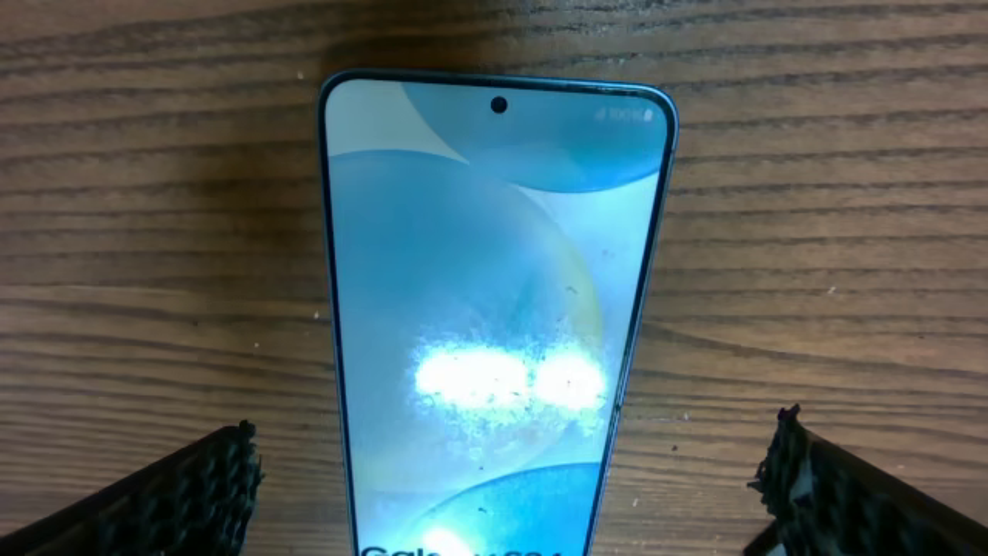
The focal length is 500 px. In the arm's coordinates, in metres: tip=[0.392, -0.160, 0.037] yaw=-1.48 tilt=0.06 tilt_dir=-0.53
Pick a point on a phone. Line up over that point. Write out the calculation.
Phone: at (496, 175)
Where the gripper would land: (486, 356)
Error right in the image ≈ 0.001 m
Error up in the image ≈ 0.047 m
Image right, in the arm's axes = (cos(yaw), sin(yaw)) = (cos(-1.48), sin(-1.48)) = (0.091, -0.996)
Image up, in the arm's axes = (-sin(yaw), cos(yaw)) = (0.996, 0.091)
Move = error right · image right + error up · image up = 0.001 · (0.091, -0.996) + 0.047 · (0.996, 0.091) = (0.047, 0.003) m
New position = tip + move = (0.392, -0.160) + (0.047, 0.003) = (0.439, -0.157) m
Distance to move = √(0.047² + 0.003²) = 0.047 m
Lined up before the move (within 0.02 m)? 0.047 ≥ 0.02, so no
